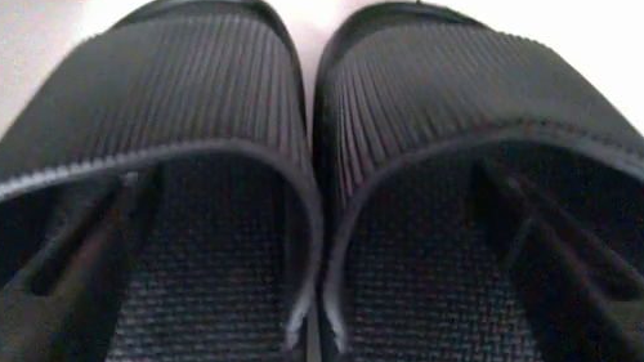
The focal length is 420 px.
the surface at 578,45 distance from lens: 208mm
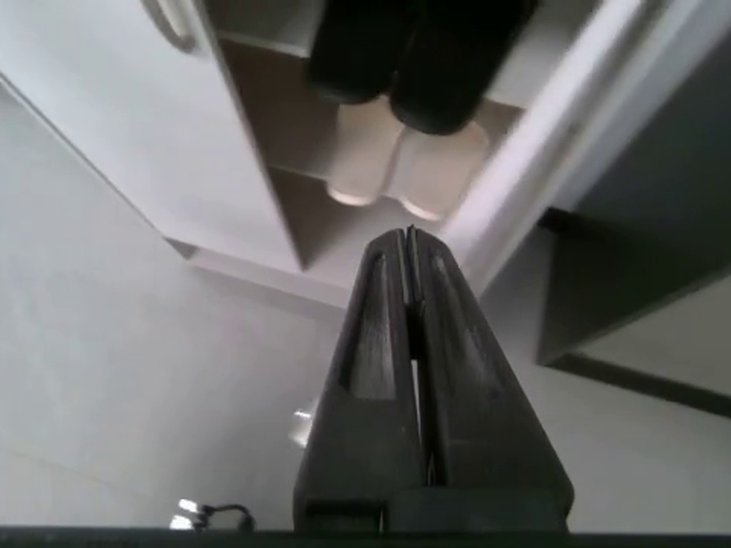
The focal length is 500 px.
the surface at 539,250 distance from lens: 1099mm
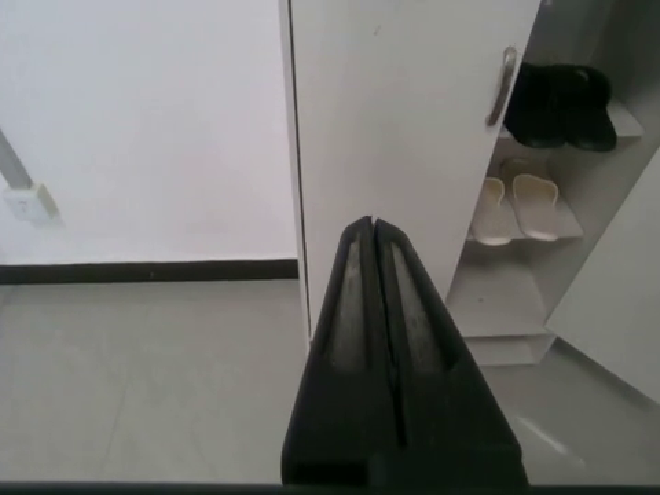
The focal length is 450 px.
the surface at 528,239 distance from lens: 1161mm
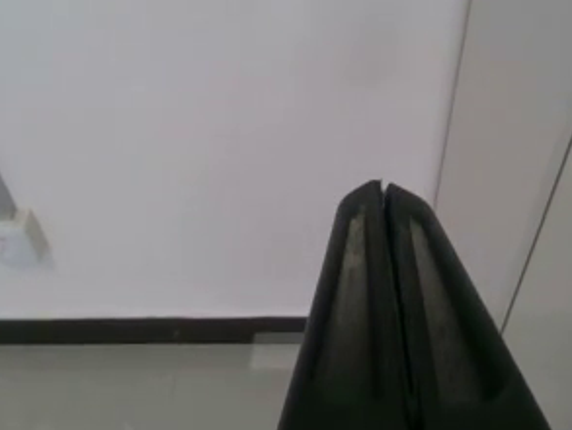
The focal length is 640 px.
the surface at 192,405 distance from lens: 1144mm
